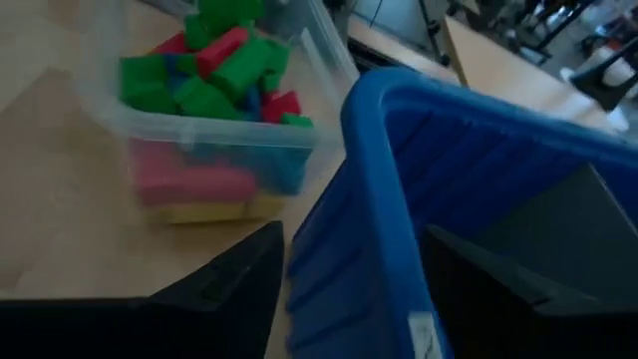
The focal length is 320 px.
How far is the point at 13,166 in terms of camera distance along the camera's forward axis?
0.263m

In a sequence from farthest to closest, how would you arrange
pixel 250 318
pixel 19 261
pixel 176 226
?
pixel 176 226
pixel 19 261
pixel 250 318

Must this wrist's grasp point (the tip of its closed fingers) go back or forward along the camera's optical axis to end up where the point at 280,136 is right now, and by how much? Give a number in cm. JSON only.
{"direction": "forward", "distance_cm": 12.6}

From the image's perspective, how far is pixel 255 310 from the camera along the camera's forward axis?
77 mm

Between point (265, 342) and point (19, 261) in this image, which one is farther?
point (19, 261)

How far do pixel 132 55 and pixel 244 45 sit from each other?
17.7 centimetres

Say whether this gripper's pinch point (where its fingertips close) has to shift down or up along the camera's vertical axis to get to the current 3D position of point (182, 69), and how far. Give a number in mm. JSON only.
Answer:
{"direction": "up", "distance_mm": 115}

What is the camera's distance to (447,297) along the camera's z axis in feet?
0.281

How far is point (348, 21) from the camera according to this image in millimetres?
626

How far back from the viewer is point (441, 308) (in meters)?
0.089

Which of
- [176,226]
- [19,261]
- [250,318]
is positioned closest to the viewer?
[250,318]

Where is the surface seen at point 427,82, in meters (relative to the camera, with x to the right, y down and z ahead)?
(0.067, -0.062, 0.204)

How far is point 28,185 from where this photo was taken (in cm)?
26.0

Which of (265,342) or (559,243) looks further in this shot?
(559,243)

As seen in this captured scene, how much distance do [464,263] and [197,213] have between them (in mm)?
255

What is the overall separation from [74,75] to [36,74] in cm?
3.0

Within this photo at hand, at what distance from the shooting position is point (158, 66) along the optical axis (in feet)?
0.916

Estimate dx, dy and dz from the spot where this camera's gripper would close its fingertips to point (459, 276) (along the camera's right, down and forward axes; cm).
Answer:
(2.4, 0.5, -3.0)

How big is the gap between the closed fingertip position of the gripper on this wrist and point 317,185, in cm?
28.2

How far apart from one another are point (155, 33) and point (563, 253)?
1.689 ft

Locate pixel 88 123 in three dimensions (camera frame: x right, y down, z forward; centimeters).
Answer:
(-22.4, -5.6, 31.0)

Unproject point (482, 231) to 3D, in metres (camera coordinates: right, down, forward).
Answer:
(0.188, 0.059, 0.372)

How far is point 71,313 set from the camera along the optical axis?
3.6cm

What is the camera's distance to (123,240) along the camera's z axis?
0.879 ft

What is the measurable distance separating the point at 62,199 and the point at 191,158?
0.399ft

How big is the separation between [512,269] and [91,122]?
1.203ft

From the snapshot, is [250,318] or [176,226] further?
[176,226]
